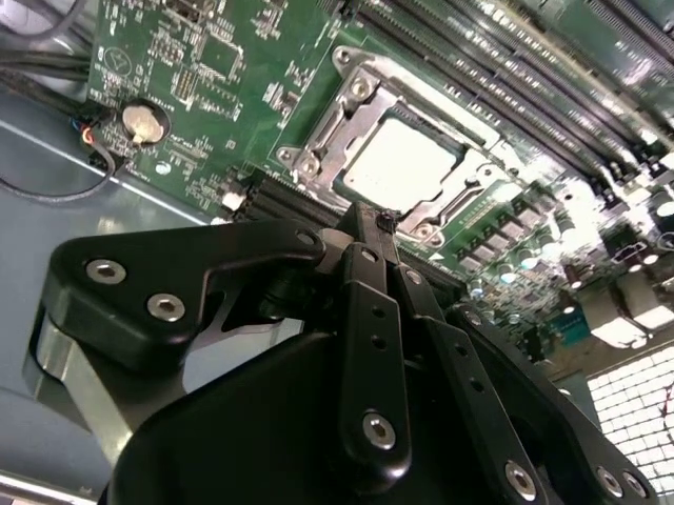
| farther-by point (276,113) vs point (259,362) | 11.7 centimeters |
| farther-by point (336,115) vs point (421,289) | 6.1 centimeters |
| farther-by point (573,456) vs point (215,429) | 2.2 centimeters |
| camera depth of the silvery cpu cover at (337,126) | 18.6 centimeters |
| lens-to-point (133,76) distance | 19.0 centimeters |
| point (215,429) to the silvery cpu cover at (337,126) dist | 15.2 centimeters |
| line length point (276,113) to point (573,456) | 17.0 centimeters |
